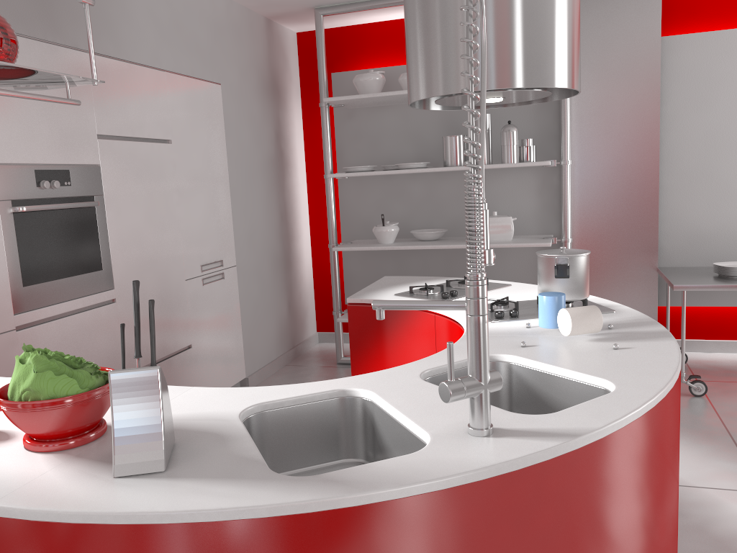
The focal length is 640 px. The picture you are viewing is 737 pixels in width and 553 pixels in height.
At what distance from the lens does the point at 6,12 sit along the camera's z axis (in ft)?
8.27

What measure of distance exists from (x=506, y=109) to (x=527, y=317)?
2.76 metres

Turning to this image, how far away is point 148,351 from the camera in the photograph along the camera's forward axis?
11.0ft

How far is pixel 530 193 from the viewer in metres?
4.58

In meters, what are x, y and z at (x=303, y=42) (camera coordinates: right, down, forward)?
(-0.53, -1.91, 5.21)

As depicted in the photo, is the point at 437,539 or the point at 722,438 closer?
the point at 437,539

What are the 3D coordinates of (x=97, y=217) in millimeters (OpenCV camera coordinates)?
(-1274, -279, 3000)

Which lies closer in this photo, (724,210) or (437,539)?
(437,539)

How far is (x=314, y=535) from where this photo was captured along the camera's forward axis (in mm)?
1013

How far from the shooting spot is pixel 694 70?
13.6ft

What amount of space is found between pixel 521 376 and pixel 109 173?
2.28 meters

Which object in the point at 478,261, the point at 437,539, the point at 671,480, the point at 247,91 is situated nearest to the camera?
the point at 437,539

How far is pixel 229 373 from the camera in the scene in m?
4.15

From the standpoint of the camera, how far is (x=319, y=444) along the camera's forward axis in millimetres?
1532

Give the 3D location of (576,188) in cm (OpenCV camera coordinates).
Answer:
(144, -61, 442)

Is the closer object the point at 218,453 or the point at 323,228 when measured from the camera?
the point at 218,453

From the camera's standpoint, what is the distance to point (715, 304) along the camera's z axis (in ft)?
14.2

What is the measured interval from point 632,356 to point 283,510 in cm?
108

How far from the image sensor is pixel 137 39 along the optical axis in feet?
10.8

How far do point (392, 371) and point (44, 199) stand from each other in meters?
1.86

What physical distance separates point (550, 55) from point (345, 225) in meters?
3.01

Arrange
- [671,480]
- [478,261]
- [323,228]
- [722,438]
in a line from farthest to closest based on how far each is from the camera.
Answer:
[323,228] → [722,438] → [671,480] → [478,261]

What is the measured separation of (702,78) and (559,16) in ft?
8.38
